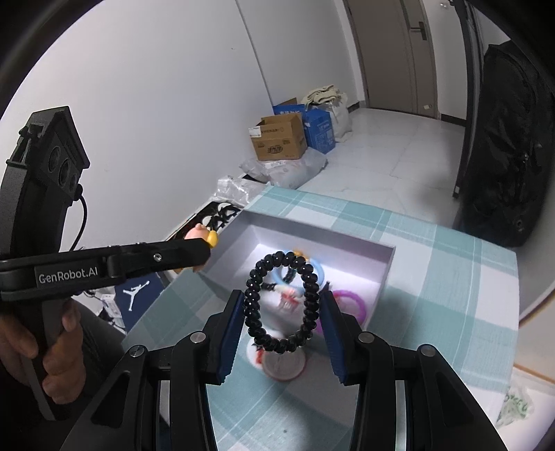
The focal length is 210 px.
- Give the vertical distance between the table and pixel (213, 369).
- 13.6 centimeters
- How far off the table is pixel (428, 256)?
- 0.0 centimeters
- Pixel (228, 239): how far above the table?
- 4.5 centimeters
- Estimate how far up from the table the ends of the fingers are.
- 8.9 centimeters
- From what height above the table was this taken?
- 20.4 centimeters
